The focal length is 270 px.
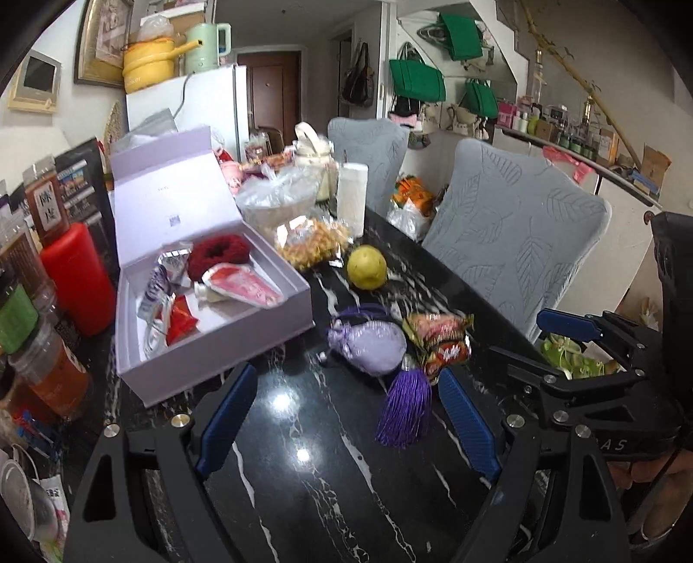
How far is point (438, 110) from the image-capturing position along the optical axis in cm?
175.9

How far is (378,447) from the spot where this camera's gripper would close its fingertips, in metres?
0.123

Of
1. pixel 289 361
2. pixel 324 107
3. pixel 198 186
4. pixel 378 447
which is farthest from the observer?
pixel 324 107

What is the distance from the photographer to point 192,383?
0.233m

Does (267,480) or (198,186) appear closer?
(267,480)

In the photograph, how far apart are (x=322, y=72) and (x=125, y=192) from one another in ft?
10.956

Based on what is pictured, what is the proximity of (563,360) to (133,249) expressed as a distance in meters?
1.719

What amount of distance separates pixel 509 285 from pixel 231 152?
107.6 cm

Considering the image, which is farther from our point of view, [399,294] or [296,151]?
[296,151]

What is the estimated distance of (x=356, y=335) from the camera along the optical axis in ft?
0.837

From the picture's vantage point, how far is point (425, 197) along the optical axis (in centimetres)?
198.6

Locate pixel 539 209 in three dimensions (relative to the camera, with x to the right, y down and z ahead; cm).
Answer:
(42.5, -18.2, 44.8)

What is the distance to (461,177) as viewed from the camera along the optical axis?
0.603 meters

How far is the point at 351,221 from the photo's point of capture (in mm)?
465

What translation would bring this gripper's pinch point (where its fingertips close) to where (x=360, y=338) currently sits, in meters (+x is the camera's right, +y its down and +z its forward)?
(0.015, 0.008, 0.122)

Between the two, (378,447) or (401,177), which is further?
(401,177)

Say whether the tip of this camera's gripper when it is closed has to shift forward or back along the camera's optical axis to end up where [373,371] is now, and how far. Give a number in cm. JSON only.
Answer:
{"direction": "forward", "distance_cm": 10.6}

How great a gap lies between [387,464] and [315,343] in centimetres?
15.2

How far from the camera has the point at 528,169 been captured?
0.476 m

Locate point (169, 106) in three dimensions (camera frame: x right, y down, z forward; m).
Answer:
(-0.666, -0.709, 0.655)

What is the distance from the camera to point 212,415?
0.074 metres

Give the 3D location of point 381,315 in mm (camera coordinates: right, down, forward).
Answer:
(46, 28, 327)

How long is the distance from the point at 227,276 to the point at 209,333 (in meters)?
0.115

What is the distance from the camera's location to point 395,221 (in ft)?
6.015

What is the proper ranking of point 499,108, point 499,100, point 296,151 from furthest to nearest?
point 499,100
point 499,108
point 296,151

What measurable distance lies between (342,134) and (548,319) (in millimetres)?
927

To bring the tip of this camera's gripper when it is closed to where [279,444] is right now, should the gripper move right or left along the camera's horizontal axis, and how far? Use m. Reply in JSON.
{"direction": "left", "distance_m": 0.056}
